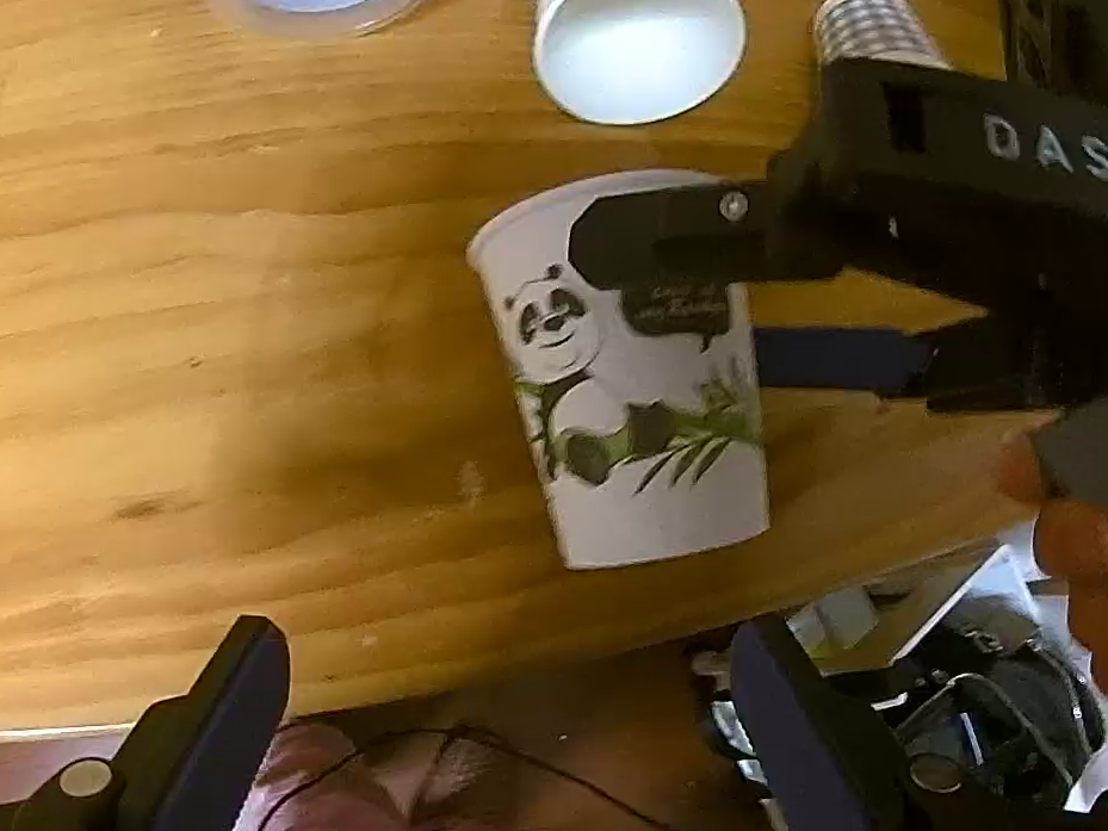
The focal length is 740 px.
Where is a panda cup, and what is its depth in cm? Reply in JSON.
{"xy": [635, 391], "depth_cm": 16.0}
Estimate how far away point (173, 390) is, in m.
0.187
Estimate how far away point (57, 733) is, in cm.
15.5
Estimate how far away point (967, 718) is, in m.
0.574
